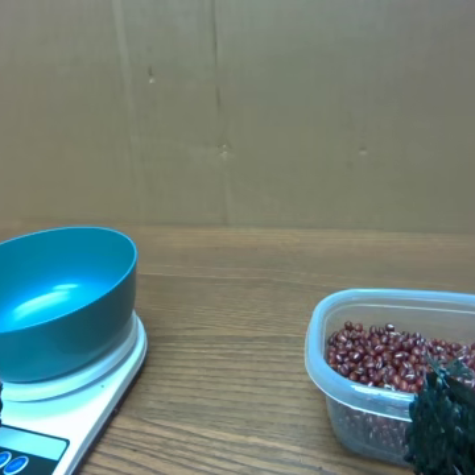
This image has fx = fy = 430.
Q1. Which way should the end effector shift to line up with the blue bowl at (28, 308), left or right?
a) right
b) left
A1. b) left

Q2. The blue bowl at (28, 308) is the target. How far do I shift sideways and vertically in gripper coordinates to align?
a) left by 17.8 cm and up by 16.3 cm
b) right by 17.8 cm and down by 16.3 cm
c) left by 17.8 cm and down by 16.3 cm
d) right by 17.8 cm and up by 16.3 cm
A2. c) left by 17.8 cm and down by 16.3 cm

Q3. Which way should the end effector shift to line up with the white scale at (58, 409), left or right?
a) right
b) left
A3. b) left

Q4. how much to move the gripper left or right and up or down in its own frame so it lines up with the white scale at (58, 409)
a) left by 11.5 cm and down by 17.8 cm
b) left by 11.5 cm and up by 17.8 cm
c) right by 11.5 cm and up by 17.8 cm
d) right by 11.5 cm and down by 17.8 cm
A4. a) left by 11.5 cm and down by 17.8 cm

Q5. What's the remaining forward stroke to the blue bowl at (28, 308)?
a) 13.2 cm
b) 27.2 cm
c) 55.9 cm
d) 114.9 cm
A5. b) 27.2 cm

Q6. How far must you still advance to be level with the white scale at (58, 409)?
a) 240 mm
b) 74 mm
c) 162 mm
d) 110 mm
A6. c) 162 mm

